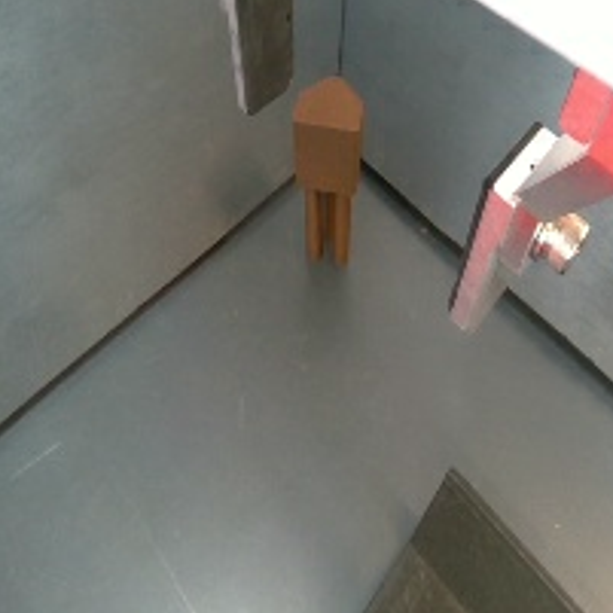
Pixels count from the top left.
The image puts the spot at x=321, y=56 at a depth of 0.39m.
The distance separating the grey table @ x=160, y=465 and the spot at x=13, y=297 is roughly 0.12m.
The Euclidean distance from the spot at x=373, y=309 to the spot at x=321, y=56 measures 0.17m.
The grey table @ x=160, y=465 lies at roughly 0.29m from the camera.
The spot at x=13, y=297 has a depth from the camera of 0.30m.
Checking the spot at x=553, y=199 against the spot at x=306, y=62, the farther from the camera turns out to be the spot at x=306, y=62.
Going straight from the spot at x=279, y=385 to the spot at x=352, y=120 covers 0.13m.
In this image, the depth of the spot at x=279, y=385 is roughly 0.31m.
